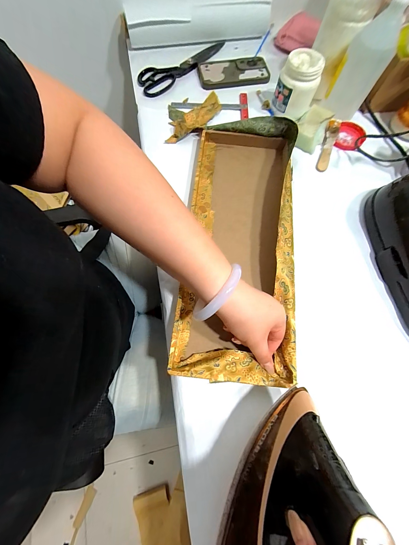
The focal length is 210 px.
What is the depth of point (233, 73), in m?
0.497
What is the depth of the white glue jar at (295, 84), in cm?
43.3
